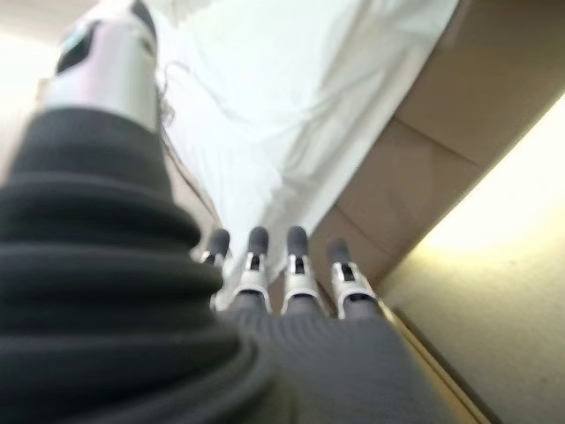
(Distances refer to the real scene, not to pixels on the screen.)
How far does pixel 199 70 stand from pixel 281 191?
38.9 centimetres

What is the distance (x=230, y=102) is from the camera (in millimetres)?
586

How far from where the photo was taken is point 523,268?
0.533 meters

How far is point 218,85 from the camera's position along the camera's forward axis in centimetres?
62.4

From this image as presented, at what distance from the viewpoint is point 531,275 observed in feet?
1.726

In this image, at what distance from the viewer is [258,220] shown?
572 mm

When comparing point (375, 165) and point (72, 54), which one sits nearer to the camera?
point (72, 54)

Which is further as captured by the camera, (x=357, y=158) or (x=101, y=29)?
(x=357, y=158)

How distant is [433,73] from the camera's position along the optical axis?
444mm

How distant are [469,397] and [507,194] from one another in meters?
0.409

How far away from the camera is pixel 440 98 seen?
441mm

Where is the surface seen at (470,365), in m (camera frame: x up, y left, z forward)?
(-0.365, -0.444, 0.601)

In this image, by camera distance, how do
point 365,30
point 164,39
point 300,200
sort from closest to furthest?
1. point 365,30
2. point 300,200
3. point 164,39

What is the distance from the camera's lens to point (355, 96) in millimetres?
452

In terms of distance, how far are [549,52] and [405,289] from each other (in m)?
0.530

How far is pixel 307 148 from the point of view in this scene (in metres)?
0.492

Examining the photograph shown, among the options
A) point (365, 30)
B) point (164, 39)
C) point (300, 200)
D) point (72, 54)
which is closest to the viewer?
point (72, 54)

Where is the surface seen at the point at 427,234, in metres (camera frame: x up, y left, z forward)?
(-0.074, -0.301, 0.508)

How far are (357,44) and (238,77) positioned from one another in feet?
0.786

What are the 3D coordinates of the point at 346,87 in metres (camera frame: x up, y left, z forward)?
(0.164, -0.133, 0.437)

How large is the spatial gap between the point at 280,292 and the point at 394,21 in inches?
25.16

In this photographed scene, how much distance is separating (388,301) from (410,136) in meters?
0.450

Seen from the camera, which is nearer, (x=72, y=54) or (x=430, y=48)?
(x=72, y=54)
